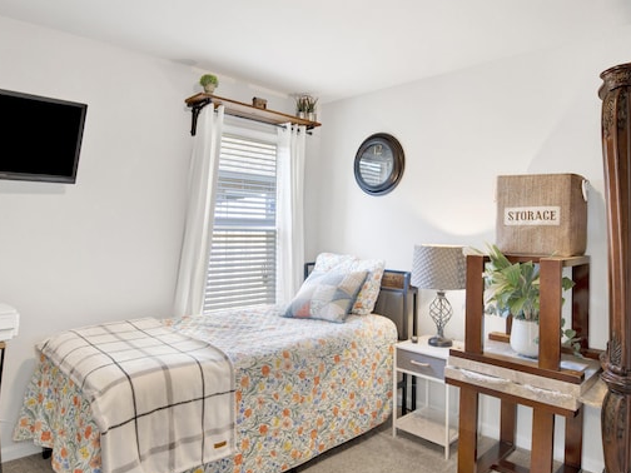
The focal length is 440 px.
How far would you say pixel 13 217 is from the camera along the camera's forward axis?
2505 millimetres

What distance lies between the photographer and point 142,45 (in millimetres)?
2806

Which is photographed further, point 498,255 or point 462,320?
point 462,320

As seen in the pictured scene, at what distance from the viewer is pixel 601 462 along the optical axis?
7.98 feet

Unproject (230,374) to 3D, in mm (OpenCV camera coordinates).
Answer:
(-391, 642, 2062)

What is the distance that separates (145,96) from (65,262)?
1.18 meters

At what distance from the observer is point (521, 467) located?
2.52 m

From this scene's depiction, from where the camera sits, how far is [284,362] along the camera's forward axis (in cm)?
232

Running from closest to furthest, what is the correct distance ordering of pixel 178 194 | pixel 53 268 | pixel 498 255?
pixel 498 255 < pixel 53 268 < pixel 178 194

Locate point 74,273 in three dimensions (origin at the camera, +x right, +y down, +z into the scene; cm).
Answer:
(-146, 22, 270)

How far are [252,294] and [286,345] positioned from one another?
126cm

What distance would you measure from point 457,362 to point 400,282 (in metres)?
0.95

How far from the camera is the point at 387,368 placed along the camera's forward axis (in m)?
2.98

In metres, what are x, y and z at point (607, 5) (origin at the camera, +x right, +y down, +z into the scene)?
(1.44, -1.13, 2.15)

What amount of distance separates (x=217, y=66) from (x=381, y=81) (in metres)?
1.22

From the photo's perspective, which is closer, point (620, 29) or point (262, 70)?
point (620, 29)

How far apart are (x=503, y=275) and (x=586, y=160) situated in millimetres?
917

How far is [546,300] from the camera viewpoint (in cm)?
203

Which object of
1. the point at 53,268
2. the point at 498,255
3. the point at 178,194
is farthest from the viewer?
the point at 178,194

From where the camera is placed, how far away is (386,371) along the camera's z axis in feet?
9.75

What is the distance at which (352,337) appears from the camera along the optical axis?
2.74 metres

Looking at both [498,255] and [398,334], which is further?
[398,334]

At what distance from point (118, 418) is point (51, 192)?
1.55 meters
